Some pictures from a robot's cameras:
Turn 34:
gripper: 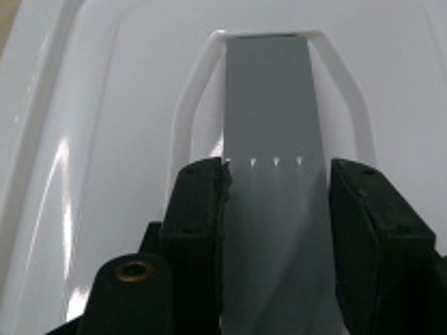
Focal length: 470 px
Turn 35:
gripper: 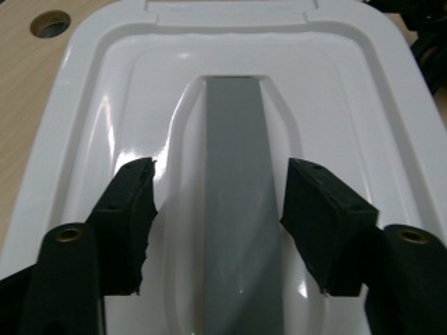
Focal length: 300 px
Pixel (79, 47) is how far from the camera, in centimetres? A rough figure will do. It's roughly 15 centimeters from the lens.
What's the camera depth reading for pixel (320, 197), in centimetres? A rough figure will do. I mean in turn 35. It's roughly 8 centimeters from the lens.
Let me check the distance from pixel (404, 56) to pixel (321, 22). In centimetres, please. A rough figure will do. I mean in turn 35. That's roughly 5 centimeters.
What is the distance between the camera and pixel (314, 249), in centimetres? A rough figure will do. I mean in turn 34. I'd estimate 10 centimeters.
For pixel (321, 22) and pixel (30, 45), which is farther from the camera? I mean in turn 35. Pixel (30, 45) is farther.
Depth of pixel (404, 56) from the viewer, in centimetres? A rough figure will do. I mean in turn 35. I'd estimate 17 centimeters.
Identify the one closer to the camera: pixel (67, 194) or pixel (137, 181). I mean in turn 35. Pretty sure it's pixel (137, 181).
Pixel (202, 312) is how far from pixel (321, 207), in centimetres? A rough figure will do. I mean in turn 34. The distance is about 4 centimeters.
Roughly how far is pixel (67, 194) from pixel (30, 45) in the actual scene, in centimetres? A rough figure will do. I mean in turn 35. ~30 centimeters
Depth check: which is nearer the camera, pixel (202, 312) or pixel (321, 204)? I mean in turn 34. The nearer one is pixel (202, 312).
